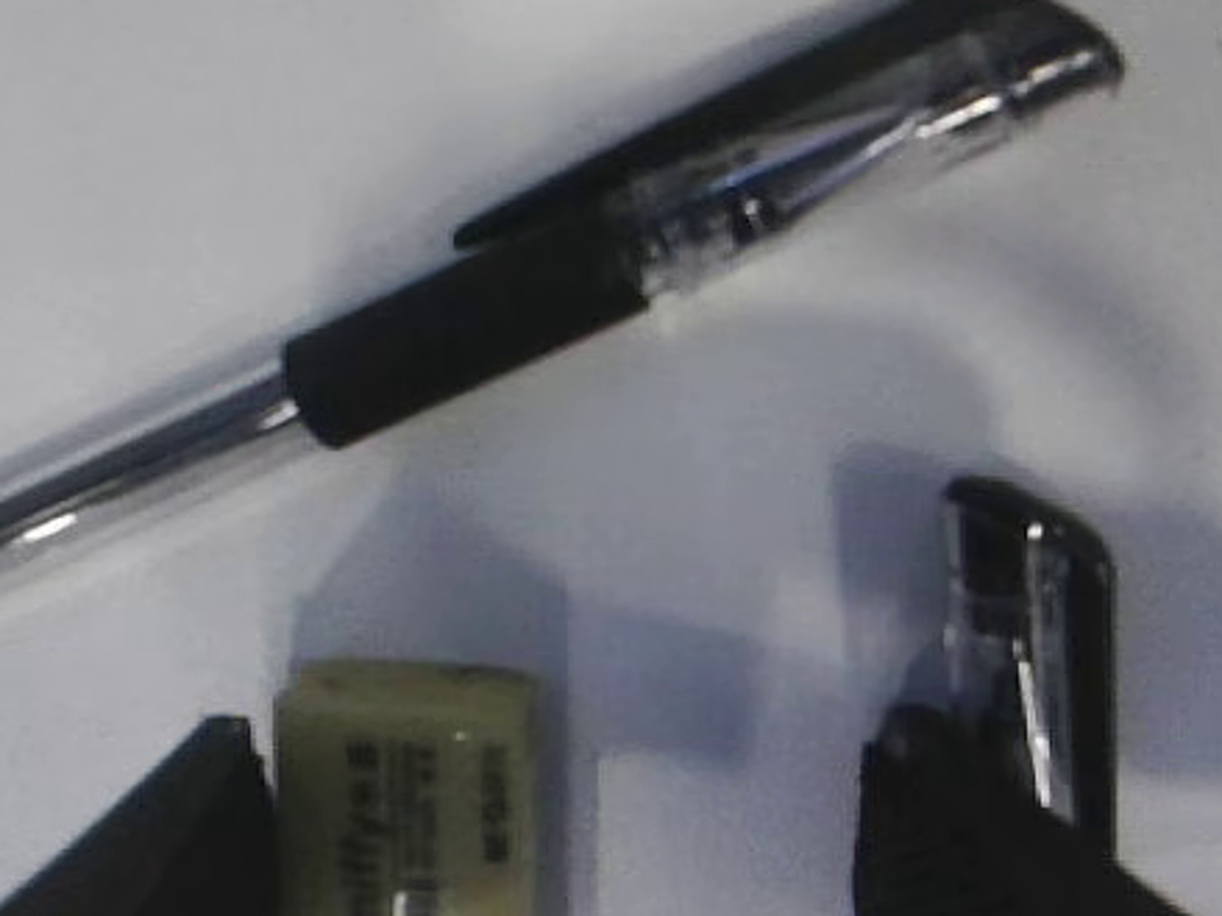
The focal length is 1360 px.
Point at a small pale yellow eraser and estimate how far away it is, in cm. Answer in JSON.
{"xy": [416, 861], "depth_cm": 11.7}
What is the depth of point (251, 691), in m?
0.13
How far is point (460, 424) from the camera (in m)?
0.12
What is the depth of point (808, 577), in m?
0.12
